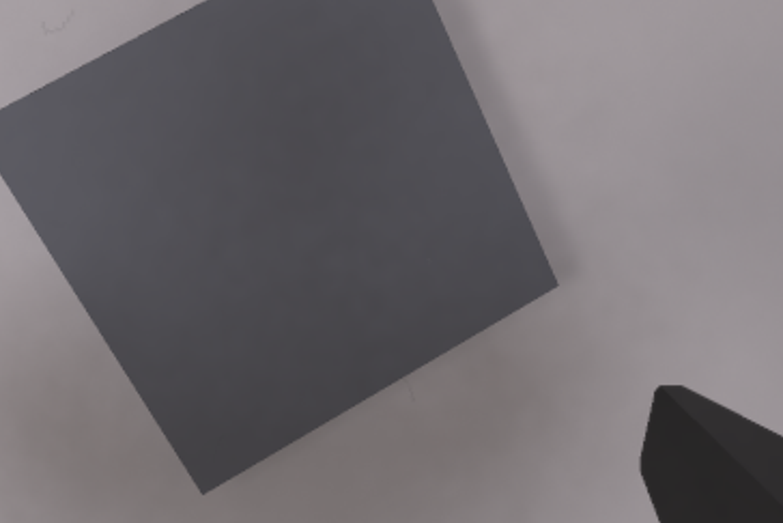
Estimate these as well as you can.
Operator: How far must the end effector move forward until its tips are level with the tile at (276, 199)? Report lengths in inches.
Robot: I'd say 3.0 inches.
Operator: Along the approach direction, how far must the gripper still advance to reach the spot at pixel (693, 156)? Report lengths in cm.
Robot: The spot at pixel (693, 156): 10.0 centimetres.
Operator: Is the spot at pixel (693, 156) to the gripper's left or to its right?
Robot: The answer is right.
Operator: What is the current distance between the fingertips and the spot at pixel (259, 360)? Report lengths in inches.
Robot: Estimated at 3.0 inches.
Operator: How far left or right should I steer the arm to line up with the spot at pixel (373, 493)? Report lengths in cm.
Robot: Approximately 2.1 centimetres to the right.
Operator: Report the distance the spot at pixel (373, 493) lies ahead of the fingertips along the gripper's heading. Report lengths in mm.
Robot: The spot at pixel (373, 493): 67 millimetres.
